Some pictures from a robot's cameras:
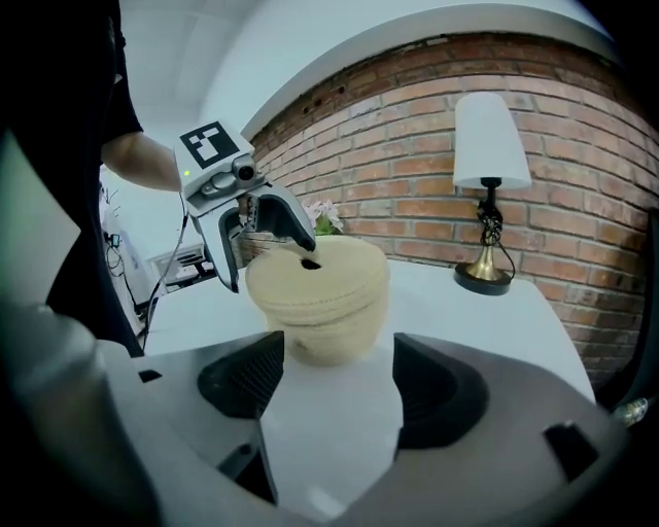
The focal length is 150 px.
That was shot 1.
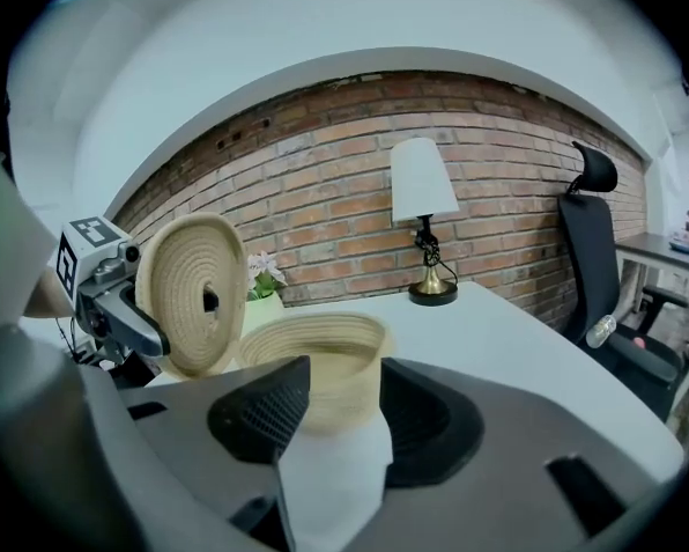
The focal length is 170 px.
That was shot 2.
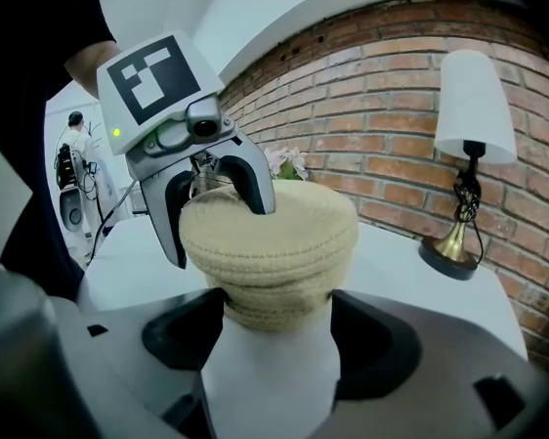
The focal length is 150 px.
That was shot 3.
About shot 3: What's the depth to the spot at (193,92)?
around 7.9 centimeters
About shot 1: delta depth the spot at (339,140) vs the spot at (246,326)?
around 25.1 centimeters
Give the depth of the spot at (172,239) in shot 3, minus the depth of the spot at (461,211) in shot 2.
-33.9 centimeters
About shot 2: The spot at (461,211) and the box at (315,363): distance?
around 56.0 centimeters
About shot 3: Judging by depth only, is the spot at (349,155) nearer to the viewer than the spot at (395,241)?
no
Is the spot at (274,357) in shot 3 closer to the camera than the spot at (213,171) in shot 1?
yes
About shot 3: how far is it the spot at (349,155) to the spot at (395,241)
around 26.8 centimeters
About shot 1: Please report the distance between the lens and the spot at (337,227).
around 53.4 centimeters
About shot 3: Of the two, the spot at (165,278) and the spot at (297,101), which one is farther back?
the spot at (297,101)
